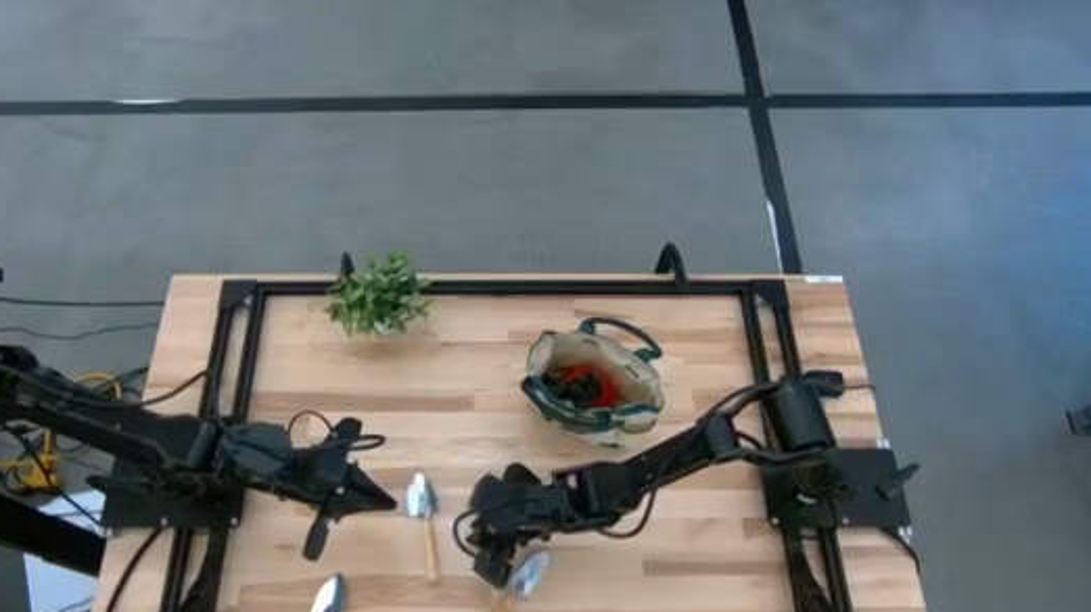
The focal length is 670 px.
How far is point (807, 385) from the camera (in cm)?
70.0
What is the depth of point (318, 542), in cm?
78.7
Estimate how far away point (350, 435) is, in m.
0.87
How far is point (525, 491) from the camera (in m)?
0.81
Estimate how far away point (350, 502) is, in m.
0.83
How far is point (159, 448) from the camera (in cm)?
78.0
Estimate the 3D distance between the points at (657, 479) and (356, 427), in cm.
39.0
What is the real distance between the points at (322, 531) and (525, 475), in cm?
31.8
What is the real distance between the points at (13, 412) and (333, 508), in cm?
37.3
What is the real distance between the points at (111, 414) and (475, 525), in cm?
51.1
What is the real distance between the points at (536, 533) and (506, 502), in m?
0.10
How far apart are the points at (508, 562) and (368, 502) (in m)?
0.21
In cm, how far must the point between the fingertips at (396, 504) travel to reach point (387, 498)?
1.6
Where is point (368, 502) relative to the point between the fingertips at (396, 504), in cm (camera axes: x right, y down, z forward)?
-3.1, -0.7, -2.5
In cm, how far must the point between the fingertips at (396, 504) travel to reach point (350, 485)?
6.5
